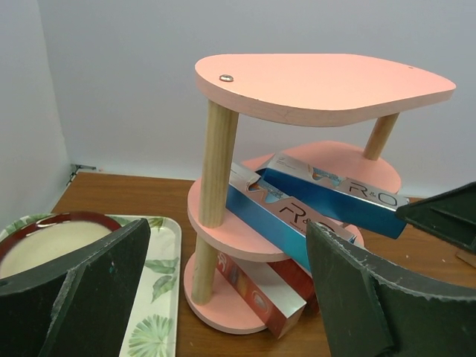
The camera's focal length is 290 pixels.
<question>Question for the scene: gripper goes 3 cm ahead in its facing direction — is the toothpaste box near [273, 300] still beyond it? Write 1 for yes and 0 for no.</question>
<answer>1</answer>
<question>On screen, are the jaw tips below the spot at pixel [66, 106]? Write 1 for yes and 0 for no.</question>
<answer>1.</answer>
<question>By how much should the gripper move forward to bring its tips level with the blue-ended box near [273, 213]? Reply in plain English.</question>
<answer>About 10.1 cm along the axis.</answer>
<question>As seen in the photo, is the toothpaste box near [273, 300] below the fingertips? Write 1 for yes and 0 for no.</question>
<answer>1.</answer>
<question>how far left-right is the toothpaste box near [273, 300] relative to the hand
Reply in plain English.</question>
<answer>My estimate is 5.0 cm right.</answer>
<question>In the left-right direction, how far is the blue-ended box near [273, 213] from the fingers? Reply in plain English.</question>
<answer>My estimate is 4.2 cm right.</answer>
